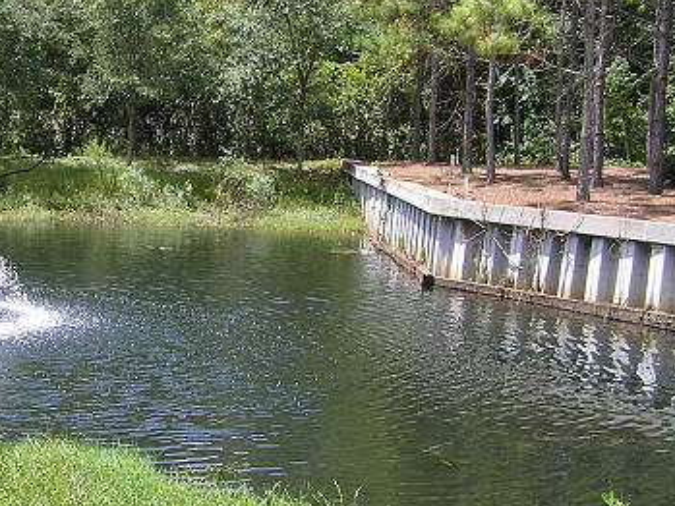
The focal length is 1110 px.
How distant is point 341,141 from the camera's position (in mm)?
43082

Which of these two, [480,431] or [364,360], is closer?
[480,431]

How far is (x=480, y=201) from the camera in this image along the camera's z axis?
23.3m

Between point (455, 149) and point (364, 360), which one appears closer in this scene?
point (364, 360)

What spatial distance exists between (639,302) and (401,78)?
21.3m

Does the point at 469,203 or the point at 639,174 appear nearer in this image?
the point at 469,203

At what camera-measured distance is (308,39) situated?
121 feet

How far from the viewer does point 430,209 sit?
77.9 ft

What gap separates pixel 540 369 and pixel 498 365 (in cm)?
58

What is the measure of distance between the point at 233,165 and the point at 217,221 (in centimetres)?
378

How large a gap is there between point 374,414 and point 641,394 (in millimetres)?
3790

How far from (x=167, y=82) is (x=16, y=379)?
77.8 ft

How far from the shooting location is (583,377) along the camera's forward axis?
1546cm

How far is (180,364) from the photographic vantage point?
14.9m

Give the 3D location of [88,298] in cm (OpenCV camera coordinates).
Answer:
(-444, 81, 1958)

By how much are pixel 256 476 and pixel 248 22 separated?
28.5 meters

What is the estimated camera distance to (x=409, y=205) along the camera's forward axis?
27057 mm

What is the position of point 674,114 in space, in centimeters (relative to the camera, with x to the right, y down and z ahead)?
(1137, -470, 3862)

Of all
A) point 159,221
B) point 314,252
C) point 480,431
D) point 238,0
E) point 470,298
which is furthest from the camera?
point 238,0

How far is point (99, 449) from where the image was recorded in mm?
10474

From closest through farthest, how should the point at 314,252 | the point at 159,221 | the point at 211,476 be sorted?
the point at 211,476 → the point at 314,252 → the point at 159,221

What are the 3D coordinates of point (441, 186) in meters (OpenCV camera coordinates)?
(2.63, -1.70, 28.45)

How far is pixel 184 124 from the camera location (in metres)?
42.9
